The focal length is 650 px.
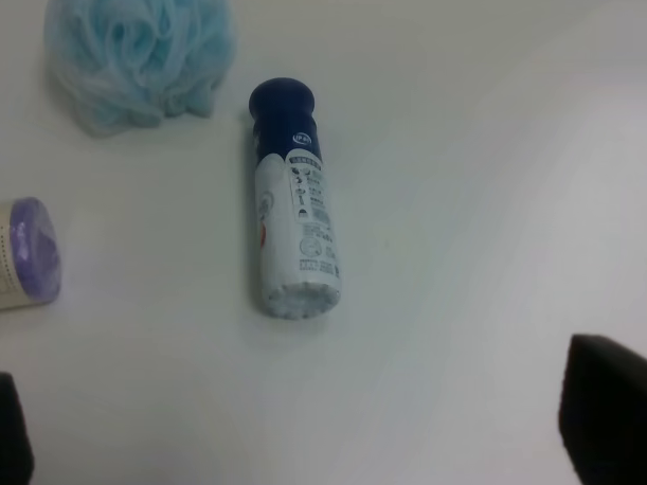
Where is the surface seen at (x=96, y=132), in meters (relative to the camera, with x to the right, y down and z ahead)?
(-0.165, -0.080, 0.482)

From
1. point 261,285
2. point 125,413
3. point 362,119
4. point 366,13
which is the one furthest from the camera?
point 366,13

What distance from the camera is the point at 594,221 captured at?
455 mm

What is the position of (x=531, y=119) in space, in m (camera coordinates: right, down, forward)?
(0.162, -0.096, 0.508)

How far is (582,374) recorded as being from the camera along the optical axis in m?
0.11

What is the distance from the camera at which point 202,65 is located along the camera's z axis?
18.11 inches

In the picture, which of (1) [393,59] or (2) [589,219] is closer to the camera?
(2) [589,219]

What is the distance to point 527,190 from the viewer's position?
469 millimetres

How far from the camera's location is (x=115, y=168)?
1.526 ft

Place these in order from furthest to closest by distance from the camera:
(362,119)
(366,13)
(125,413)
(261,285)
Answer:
(366,13) > (362,119) > (261,285) > (125,413)

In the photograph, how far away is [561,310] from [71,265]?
0.31 meters

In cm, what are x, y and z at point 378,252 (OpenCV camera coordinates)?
(3.7, 0.7, 43.4)

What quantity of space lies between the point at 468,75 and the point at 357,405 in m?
0.30

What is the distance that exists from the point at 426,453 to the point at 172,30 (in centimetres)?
30.9

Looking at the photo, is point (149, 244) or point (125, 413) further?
point (149, 244)

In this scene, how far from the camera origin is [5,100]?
0.50 metres

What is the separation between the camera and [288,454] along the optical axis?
0.36m

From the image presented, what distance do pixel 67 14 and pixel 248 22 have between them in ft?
0.54

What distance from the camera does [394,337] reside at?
1.312 feet

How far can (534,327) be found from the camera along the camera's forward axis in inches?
16.04

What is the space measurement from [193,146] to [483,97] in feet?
0.76

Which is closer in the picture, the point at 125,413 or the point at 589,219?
the point at 125,413

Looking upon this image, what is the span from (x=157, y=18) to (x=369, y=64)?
180 millimetres
